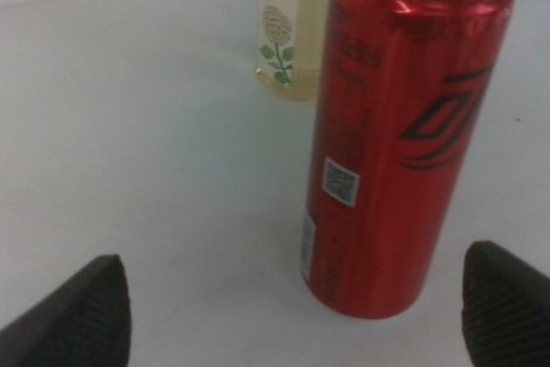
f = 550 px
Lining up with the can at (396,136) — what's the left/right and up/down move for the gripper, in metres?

Right 0.033 m, up 0.013 m

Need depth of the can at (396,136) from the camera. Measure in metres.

0.174 m

